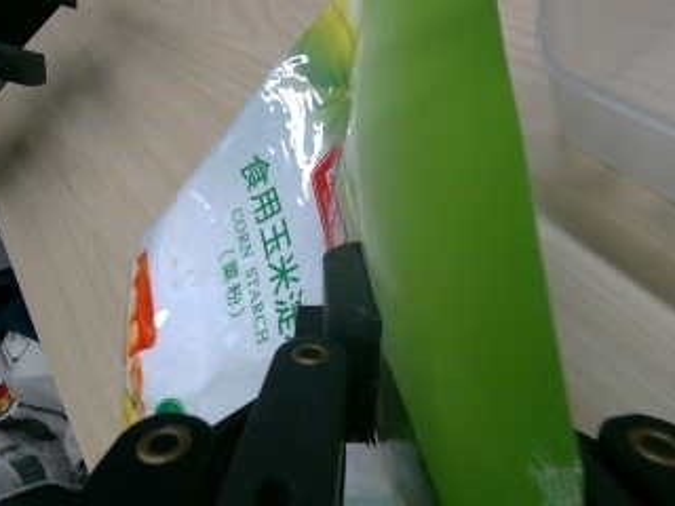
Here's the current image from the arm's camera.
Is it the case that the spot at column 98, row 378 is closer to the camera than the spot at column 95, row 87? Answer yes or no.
Yes.
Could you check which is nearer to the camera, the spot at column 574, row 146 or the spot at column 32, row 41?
The spot at column 574, row 146.
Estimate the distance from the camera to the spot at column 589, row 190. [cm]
18.3 cm.
